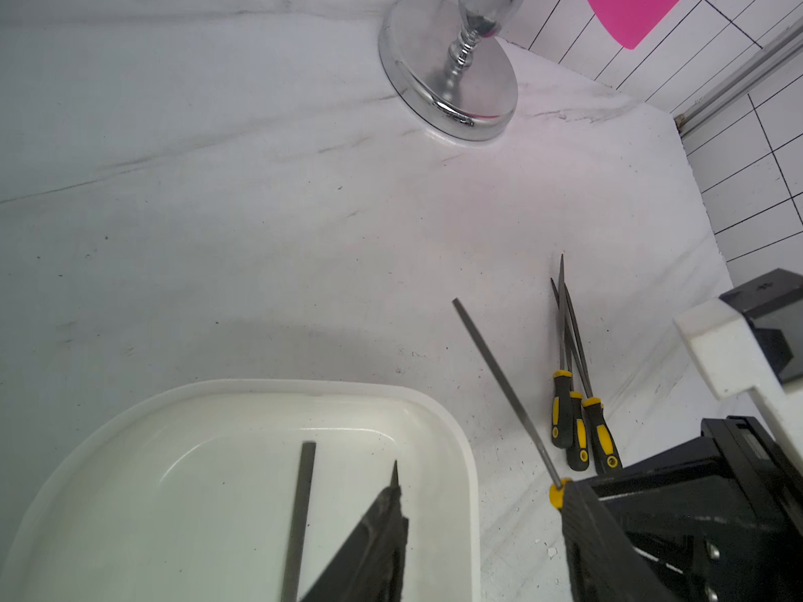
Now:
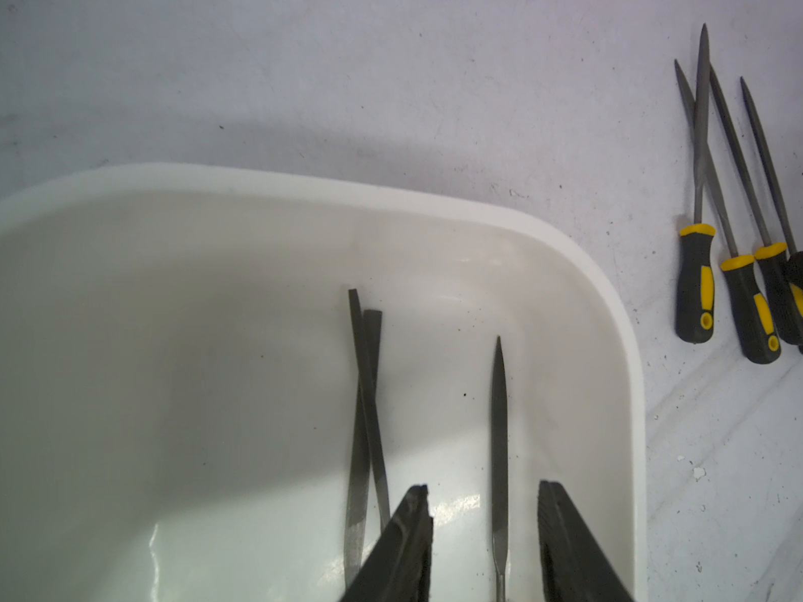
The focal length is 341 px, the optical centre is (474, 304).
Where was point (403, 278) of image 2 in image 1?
[334, 418]
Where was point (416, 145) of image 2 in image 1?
[349, 327]
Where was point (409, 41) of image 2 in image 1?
[349, 263]
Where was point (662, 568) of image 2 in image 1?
out of view
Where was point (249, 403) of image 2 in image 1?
[210, 520]
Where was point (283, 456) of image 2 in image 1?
[231, 563]
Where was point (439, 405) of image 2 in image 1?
[355, 511]
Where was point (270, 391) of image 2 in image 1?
[227, 510]
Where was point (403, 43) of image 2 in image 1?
[345, 265]
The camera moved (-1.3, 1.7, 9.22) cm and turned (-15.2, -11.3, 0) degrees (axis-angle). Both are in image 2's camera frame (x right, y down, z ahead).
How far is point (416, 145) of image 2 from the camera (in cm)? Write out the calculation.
Same point in image 1: (349, 327)
Lens distortion: small, but non-square pixels can throw off triangulation
Depth by eye ≈ 15.3 cm
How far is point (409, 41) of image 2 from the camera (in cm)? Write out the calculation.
Same point in image 1: (349, 263)
Lens distortion: small, but non-square pixels can throw off triangulation
Depth by eye ≈ 15.4 cm
